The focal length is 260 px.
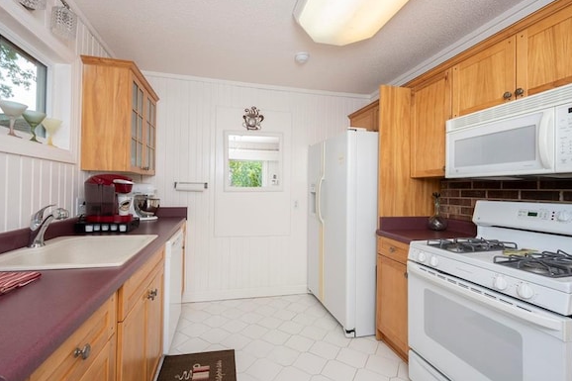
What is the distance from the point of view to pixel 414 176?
7.35 feet

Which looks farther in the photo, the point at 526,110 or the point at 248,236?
the point at 248,236

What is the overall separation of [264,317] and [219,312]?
0.47m

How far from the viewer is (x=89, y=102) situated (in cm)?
181

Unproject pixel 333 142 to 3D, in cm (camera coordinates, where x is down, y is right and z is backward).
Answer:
(-45, 44, -241)

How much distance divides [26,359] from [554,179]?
7.81 ft

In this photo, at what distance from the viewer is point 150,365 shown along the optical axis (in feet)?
4.59

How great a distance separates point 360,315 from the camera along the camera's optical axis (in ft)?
7.30

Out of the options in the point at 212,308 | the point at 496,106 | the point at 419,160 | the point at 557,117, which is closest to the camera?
the point at 557,117

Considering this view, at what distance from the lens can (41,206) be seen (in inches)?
55.2

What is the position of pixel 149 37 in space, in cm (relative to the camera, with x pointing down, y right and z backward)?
(-124, -111, -204)

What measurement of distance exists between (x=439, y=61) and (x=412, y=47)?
0.32 m

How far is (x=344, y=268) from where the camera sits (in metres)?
2.22

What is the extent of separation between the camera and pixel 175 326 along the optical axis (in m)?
2.00

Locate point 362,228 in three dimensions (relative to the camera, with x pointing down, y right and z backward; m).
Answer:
(0.32, 0.64, -2.22)

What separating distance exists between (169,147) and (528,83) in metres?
2.87

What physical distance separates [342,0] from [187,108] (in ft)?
6.28

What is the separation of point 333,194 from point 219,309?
5.40ft

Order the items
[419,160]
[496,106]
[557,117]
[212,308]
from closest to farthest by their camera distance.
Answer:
[557,117] → [496,106] → [419,160] → [212,308]

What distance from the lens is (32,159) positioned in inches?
52.0

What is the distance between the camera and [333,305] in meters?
2.42

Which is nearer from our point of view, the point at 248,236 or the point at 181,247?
the point at 181,247

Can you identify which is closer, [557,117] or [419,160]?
[557,117]
